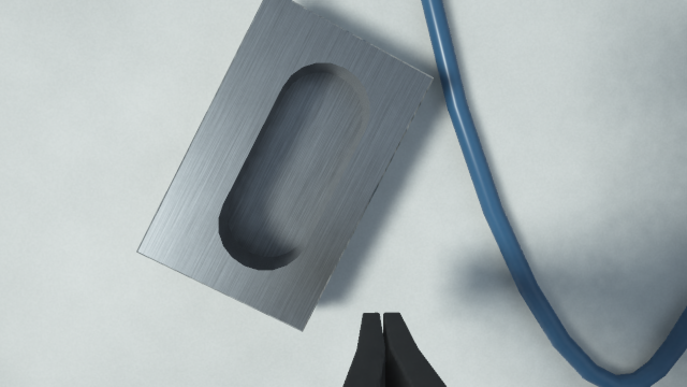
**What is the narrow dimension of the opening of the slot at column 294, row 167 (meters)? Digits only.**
0.03

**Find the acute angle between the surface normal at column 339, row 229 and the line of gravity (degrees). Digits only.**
0

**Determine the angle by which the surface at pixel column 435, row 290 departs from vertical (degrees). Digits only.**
90

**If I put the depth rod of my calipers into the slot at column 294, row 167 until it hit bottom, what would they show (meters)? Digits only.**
0.02

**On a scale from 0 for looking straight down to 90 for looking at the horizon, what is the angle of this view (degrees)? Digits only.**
6

